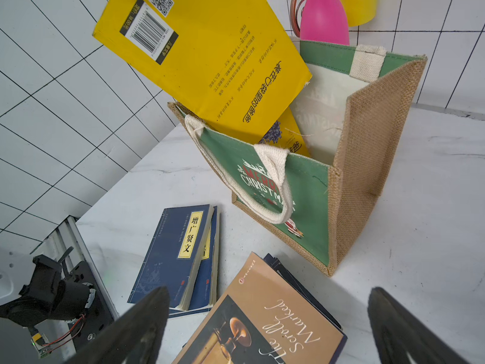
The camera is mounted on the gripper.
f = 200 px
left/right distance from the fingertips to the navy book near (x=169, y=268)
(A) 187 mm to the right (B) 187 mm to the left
(B) 187 mm to the left
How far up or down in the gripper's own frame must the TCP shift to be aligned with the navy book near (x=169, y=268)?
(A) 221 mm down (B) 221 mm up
(A) 221 mm down
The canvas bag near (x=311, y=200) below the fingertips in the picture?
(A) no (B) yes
(A) no
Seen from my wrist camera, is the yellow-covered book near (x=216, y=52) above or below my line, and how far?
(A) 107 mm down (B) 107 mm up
(B) 107 mm up
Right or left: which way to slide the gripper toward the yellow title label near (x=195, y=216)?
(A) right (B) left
(B) left
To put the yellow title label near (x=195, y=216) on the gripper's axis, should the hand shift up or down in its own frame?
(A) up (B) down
(B) down
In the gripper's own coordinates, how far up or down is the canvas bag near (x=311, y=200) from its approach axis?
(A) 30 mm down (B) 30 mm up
(A) 30 mm down
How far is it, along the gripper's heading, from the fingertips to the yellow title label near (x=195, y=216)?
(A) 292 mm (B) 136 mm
(A) 292 mm
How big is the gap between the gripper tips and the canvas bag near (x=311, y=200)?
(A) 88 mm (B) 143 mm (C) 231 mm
(B) 143 mm
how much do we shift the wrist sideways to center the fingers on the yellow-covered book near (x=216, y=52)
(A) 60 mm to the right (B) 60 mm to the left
(B) 60 mm to the left
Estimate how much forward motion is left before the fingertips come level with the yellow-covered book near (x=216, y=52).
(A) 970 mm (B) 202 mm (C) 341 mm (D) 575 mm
(B) 202 mm
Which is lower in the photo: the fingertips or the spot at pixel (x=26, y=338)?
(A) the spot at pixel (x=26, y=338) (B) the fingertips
(A) the spot at pixel (x=26, y=338)
